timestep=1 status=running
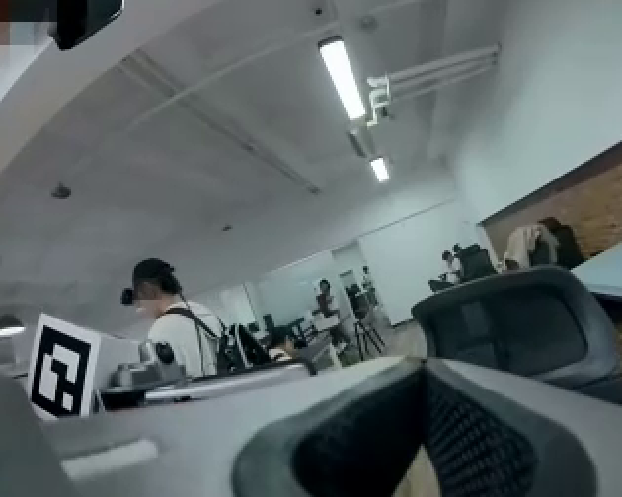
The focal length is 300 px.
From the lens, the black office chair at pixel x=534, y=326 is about 0.34 metres away.
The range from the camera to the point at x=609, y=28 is 0.80 metres.
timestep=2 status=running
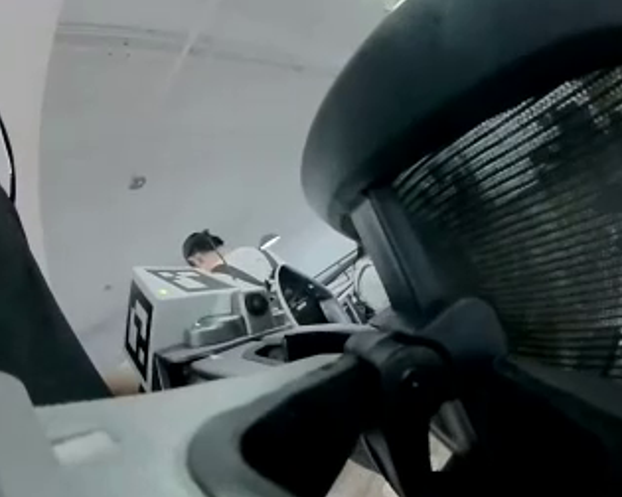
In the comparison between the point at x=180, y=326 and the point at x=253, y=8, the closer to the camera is the point at x=180, y=326.
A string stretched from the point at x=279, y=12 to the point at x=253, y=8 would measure 0.31 metres.
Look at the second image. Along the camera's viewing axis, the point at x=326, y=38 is 3.29 metres out.
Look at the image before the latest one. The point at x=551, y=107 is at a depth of 1.65 metres.
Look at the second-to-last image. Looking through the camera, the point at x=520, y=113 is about 2.16 metres away.
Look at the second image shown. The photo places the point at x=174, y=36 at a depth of 2.34 metres.
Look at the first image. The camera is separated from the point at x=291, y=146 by 4.50 metres.
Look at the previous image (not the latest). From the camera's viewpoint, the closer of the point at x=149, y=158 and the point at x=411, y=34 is the point at x=411, y=34.
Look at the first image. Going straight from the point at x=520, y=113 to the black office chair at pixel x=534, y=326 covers 2.81 metres.
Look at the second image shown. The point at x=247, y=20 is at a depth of 2.52 metres.
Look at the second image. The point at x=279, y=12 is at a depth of 2.59 metres.
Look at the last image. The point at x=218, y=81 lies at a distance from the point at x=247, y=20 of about 0.89 metres.
